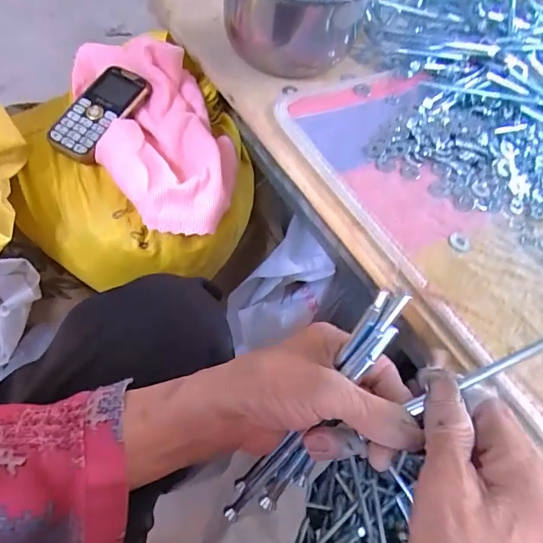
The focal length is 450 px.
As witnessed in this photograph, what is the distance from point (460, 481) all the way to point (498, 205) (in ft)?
1.032

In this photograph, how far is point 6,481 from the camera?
23.8 centimetres

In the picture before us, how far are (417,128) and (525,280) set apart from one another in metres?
0.193

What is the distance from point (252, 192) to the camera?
21.86 inches

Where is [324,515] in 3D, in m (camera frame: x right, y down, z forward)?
(0.053, 0.251, 0.457)

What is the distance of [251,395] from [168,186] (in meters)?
0.279

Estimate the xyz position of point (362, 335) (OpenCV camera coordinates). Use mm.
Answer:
(51, 37, 263)

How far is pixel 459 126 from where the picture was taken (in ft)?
1.619

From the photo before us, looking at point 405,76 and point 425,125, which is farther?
point 405,76

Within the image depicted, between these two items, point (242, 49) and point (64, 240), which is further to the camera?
point (242, 49)

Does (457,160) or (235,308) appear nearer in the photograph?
(457,160)

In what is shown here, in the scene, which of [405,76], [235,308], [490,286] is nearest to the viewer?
[490,286]

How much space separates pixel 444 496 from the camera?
0.671ft

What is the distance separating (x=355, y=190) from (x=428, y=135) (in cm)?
11.7

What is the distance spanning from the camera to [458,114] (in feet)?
1.679

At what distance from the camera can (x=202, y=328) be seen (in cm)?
36.6

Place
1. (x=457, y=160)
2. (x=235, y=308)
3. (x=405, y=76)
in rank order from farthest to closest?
(x=235, y=308)
(x=405, y=76)
(x=457, y=160)

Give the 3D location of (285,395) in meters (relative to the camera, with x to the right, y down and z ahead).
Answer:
(0.007, 0.069, 0.248)

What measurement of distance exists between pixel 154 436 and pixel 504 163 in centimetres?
42.8

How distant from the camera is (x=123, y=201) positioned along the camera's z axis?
1.532 feet

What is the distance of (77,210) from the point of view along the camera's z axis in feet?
1.554

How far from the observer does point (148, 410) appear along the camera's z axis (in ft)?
0.831

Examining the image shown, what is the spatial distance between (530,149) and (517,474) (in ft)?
1.253
